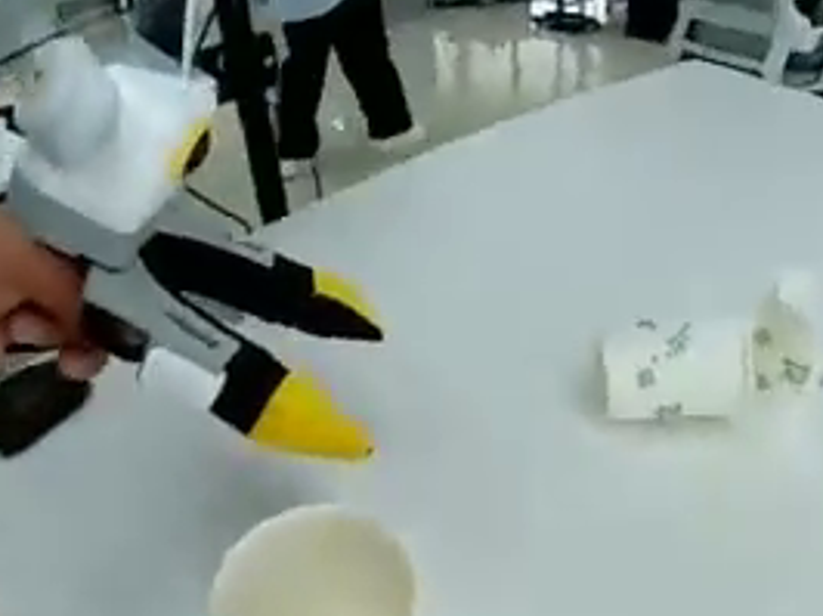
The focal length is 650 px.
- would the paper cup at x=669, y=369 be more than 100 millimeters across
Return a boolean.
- false
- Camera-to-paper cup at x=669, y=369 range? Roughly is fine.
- 359 millimeters
